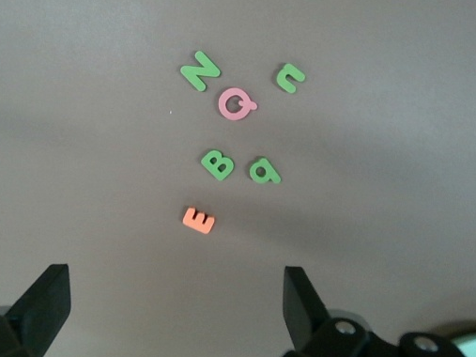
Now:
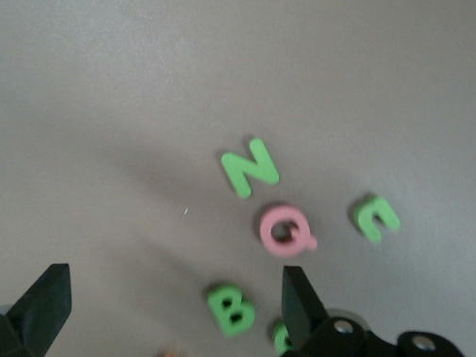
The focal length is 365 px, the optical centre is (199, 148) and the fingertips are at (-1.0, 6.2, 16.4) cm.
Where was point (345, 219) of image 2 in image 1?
[269, 83]
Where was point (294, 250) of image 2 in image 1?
[243, 114]
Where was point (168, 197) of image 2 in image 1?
[156, 107]
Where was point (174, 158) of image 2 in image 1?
[152, 81]
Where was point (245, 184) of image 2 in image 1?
[200, 82]
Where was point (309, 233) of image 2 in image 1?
[249, 100]
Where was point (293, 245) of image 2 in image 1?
[242, 111]
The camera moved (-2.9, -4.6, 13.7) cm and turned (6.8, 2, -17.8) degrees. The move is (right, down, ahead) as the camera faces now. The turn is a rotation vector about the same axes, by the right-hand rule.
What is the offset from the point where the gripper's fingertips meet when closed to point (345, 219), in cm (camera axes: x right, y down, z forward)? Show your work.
Match in image 1: (269, 83)
Lens distortion: small
Corrected for the turn = (269, 83) rotated by (-6.8, -2, 17.8) degrees = (265, 149)
Disparity in x = 265 - 345 = -80 px
Pixels from centre = 265 - 199 = 66 px
Depth = (focal length * move right - pixels from centre * move ahead) / disparity = (365 * (-2.9) - 66 * 13.7) / (-80) = (-1058.5 - 904.2) / (-80) = -1962.7 / (-80) = 24.5 cm
Right of the camera = (x - centre x) * depth / focal length = (345 - 199) * 24.5 / 365 = 9.8 cm
Down from the camera = (y - centre y) * depth / focal length = (219 - 148) * 24.5 / 365 = 4.8 cm
Offset = (right, down, depth) - fingertips = (9.8, 4.8, 24.5) - (-1.0, 6.2, 16.4) = (10.8, -1.4, 8.1) cm
Between the fingers? no
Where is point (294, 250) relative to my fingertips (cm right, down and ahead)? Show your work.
Match in image 1: (243, 114)
Lens distortion: small
Corrected for the turn = (243, 114) rotated by (-6.8, -2, 17.8) degrees = (232, 170)
Disparity in y = 170 - 250 = -80 px
Pixels from centre = 170 - 148 = 22 px
Depth = (focal length * move down - pixels from centre * move ahead) / disparity = (365 * (-4.6) - 22 * 13.7) / (-80) = (-1679 - 301.4) / (-80) = -1980.4 / (-80) = 24.8 cm
Right of the camera = (x - centre x) * depth / focal length = (294 - 199) * 24.8 / 365 = 6.5 cm
Down from the camera = (y - centre y) * depth / focal length = (250 - 148) * 24.8 / 365 = 6.9 cm
Offset = (right, down, depth) - fingertips = (6.5, 6.9, 24.8) - (-1.0, 6.2, 16.4) = (7.5, 0.7, 8.4) cm
Between the fingers? no
